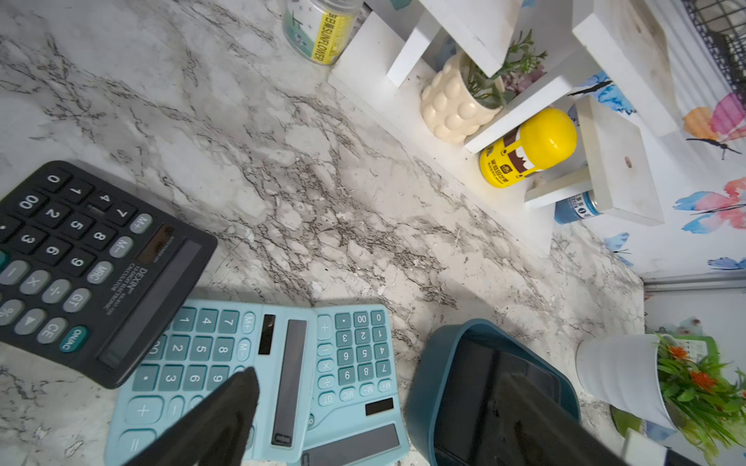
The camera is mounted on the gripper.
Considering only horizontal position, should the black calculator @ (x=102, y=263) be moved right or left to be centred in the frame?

Right.

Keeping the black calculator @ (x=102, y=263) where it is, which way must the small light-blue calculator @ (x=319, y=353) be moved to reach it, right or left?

Left.

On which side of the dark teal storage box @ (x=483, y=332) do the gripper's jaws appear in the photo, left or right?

Left.

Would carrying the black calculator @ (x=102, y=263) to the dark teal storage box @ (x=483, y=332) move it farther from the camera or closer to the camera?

Farther.

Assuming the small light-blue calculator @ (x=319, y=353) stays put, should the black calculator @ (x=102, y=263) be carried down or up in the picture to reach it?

Down.

